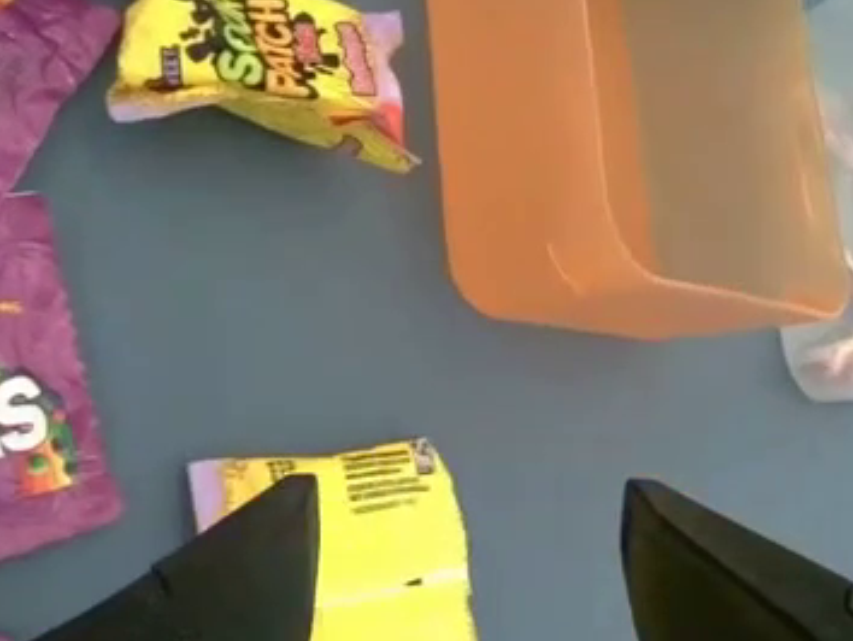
What's the forward offset of the yellow packet at 350,632 from the fingertips along the tool axis?
=> 0.06 meters
how far left right up down to get on the yellow packet at 350,632
=> 0.02 meters to the left, 0.07 meters down
